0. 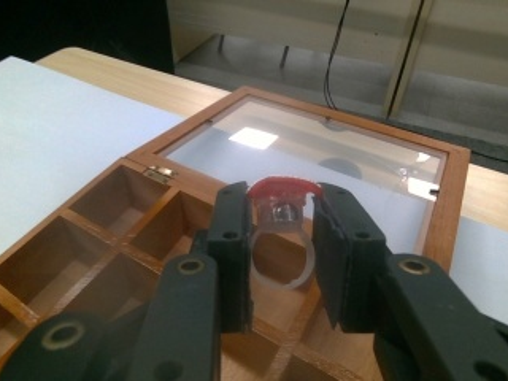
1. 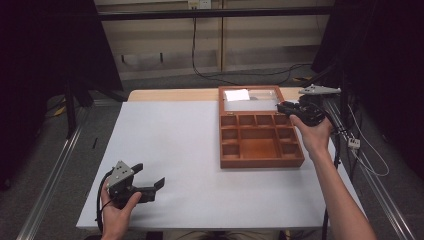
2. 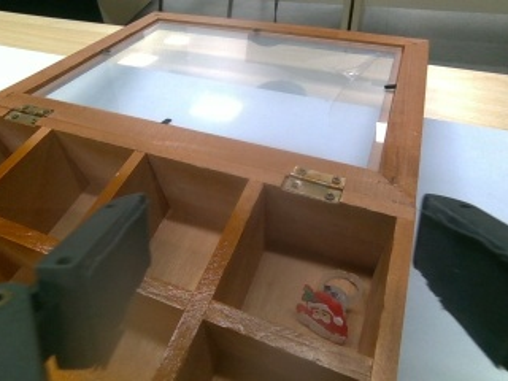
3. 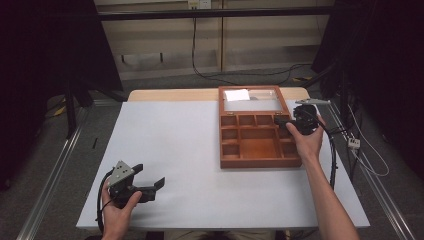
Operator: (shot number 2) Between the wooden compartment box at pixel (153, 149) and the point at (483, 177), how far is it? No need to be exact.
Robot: 19 cm
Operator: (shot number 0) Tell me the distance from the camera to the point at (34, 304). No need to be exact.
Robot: 25 cm
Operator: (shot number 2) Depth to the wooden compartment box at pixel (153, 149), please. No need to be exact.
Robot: 17 cm
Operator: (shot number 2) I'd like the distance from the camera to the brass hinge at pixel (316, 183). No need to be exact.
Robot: 15 cm
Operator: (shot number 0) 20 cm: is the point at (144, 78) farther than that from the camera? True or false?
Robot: true
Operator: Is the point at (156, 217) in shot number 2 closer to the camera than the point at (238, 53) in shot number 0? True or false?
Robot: true
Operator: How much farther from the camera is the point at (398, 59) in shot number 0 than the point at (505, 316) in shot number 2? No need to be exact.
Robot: 124 cm
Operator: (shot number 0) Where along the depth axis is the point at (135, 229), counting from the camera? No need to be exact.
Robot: 24 cm
